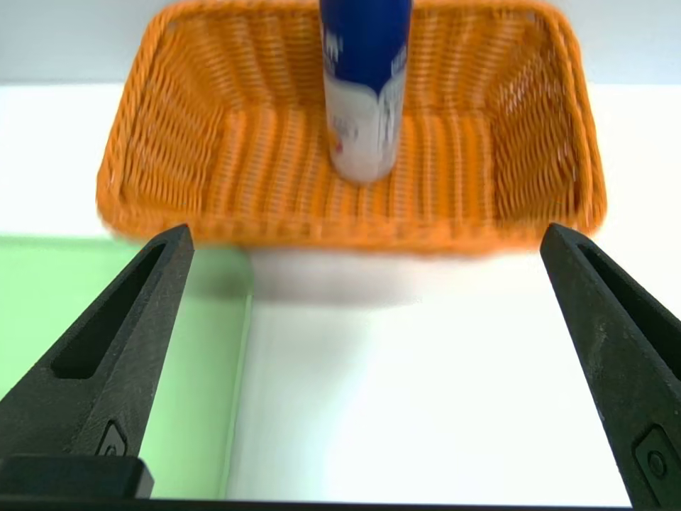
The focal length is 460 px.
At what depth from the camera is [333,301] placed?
0.33 metres

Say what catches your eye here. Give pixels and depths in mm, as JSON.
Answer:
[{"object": "bottle", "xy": [364, 93], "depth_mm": 282}]

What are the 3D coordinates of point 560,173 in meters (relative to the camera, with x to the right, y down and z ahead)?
(0.133, -0.050, 0.283)

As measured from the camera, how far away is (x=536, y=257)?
13.40 inches

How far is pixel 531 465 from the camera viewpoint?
0.28 m

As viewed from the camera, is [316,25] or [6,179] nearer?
[316,25]

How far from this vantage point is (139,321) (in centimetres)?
8.4

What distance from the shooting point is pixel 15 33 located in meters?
0.39

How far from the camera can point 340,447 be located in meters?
0.29

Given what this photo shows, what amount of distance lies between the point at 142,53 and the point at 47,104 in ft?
0.58

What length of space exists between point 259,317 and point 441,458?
151 millimetres

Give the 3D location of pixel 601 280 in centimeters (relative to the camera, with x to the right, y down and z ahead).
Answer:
(5.4, 0.5, 9.6)

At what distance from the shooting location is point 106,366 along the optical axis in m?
0.07

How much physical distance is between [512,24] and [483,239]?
0.17 m

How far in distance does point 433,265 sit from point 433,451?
0.418 ft

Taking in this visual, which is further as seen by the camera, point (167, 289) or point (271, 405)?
point (271, 405)

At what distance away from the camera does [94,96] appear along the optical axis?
0.43 metres

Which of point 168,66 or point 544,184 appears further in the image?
point 168,66
